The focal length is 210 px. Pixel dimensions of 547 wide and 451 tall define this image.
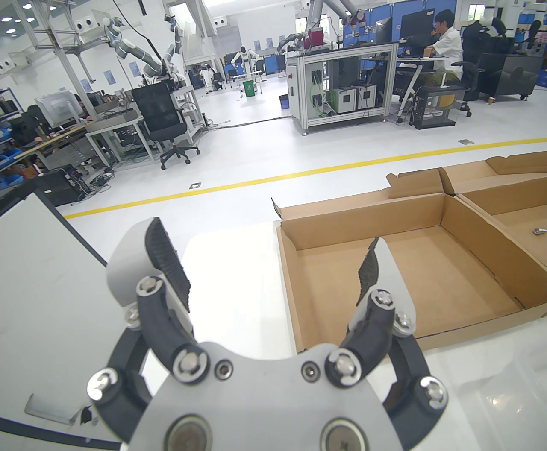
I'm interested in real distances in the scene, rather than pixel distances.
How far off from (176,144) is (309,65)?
92.63 inches

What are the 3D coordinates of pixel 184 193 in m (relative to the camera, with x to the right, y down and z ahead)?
(-0.937, -0.402, 2.320)

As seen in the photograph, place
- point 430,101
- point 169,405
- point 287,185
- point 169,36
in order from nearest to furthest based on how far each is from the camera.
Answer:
point 169,405 < point 287,185 < point 430,101 < point 169,36

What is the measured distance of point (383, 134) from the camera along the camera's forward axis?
2.540 metres

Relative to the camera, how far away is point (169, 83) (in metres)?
3.131

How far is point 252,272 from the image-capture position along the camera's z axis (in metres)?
0.399

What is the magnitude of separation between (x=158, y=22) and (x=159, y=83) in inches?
76.79

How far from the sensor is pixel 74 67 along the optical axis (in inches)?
131.57

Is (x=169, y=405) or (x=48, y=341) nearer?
(x=169, y=405)

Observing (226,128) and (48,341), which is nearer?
(48,341)

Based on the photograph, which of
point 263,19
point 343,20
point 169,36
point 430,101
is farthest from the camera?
point 263,19

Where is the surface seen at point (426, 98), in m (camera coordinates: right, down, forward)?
(1.986, -1.612, 2.376)

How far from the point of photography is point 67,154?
2.990m

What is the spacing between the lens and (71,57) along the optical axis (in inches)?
125.63

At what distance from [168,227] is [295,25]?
5554 mm

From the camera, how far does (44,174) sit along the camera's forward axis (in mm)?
2522

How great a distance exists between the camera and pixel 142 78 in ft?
11.032

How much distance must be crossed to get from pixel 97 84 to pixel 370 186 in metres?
5.290

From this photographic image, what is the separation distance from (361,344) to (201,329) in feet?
1.039

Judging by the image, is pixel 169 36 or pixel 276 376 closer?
pixel 276 376

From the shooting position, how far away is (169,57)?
3.683m

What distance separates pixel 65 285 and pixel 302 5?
6293 mm

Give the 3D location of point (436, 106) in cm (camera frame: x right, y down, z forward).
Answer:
(219.4, -157.0, 246.0)
